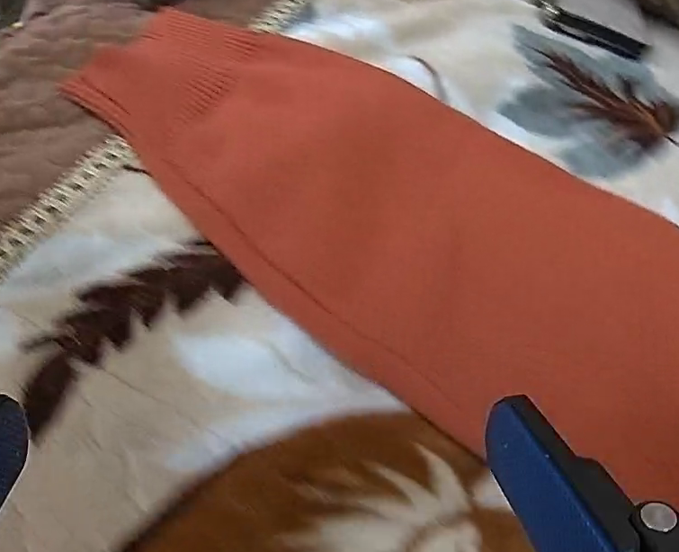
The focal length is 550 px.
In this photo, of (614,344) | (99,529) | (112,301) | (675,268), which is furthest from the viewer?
(675,268)

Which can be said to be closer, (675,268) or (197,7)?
(675,268)

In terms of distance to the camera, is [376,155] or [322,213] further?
[376,155]

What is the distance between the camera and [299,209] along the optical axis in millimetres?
211

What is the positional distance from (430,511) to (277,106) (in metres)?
0.177

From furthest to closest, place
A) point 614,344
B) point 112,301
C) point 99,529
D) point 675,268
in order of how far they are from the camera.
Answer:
1. point 675,268
2. point 614,344
3. point 112,301
4. point 99,529

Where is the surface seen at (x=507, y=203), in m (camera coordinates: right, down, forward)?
(0.076, -0.031, 0.241)

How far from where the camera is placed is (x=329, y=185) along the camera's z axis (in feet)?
0.720

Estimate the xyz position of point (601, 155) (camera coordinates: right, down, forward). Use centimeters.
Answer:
(14.8, -6.4, 28.1)

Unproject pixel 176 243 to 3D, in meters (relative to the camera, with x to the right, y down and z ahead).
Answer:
(-0.060, -0.012, 0.200)

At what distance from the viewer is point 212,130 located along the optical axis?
228 millimetres

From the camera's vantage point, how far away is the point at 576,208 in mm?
247

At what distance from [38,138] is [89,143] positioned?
0.024 meters

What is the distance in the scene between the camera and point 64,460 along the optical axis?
5.78 inches

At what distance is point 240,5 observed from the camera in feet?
0.921

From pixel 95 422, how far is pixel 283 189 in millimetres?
113

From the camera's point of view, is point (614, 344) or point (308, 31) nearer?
point (614, 344)

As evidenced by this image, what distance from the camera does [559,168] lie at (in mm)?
261

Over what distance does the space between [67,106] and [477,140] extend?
194 mm

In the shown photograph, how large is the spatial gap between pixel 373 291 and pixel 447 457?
6.4 cm

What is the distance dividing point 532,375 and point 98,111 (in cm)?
21.0

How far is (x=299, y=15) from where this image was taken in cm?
28.5

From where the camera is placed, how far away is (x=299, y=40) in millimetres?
273
